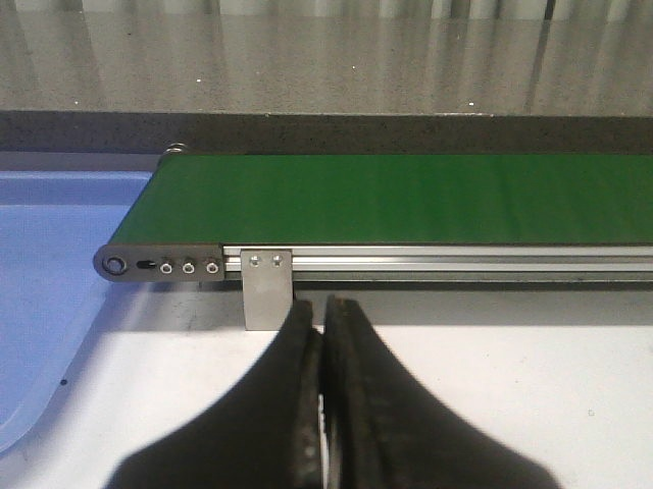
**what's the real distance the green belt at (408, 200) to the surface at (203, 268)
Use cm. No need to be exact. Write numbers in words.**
Sixteen centimetres

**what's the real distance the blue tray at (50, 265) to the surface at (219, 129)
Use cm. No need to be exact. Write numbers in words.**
Nineteen centimetres

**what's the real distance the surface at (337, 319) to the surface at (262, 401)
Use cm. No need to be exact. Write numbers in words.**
Three centimetres

